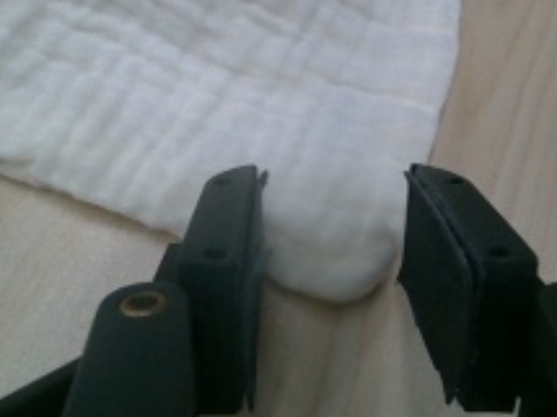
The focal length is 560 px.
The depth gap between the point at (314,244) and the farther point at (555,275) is 2.2 centimetres.
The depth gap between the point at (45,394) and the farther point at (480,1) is 9.1 centimetres.
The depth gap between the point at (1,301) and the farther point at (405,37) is 3.3 centimetres.
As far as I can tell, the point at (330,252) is 10.5 centimetres from the camera.
